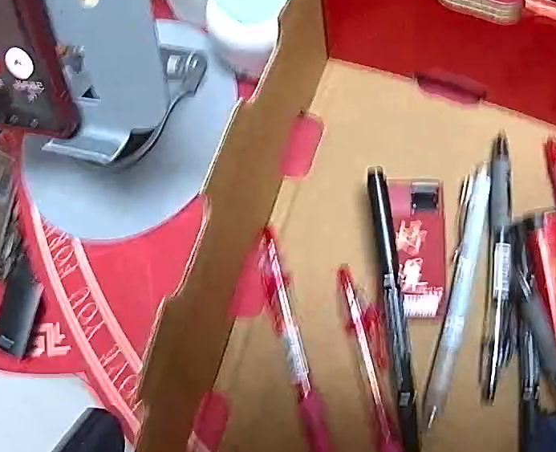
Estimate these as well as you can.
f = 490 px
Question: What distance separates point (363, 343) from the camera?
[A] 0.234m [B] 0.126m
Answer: A

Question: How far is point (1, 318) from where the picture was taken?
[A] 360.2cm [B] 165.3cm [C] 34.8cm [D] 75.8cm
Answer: C

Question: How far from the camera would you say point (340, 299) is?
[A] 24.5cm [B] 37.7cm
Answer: A

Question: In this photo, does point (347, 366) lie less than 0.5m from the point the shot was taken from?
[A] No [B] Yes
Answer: B

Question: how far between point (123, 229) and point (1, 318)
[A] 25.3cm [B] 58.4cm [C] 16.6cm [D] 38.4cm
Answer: C

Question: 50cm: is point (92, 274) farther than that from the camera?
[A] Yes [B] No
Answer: B

